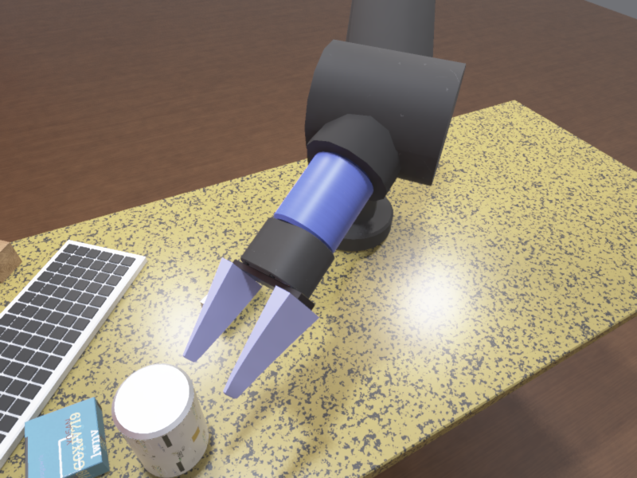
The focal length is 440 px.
range the box at pixel (67,443) to the can at pixel (161,419) (mm): 142
farthest of the spot at pixel (51,284) and the can at pixel (161,419): spot at pixel (51,284)
the box at pixel (67,443) depth (from camera) (mm): 460
range to the spot at pixel (311,172) (mm): 368
depth to the spot at pixel (631,213) (mm): 799
